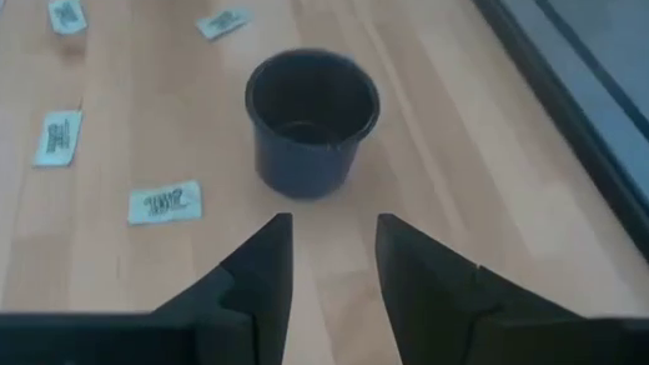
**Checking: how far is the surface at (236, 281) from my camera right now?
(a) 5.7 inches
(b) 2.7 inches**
(b) 2.7 inches

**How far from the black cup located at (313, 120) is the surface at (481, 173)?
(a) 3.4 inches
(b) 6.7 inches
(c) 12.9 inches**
(b) 6.7 inches

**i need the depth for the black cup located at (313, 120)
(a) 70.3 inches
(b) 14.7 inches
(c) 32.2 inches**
(b) 14.7 inches

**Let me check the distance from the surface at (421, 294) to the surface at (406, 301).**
0.4 inches.

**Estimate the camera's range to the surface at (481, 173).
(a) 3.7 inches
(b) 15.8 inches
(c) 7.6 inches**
(b) 15.8 inches

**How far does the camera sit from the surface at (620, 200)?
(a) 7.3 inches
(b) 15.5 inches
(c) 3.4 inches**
(b) 15.5 inches

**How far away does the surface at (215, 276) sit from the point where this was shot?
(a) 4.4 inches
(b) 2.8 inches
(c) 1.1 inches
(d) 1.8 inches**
(b) 2.8 inches

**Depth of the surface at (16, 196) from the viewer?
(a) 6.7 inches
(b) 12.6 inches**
(b) 12.6 inches

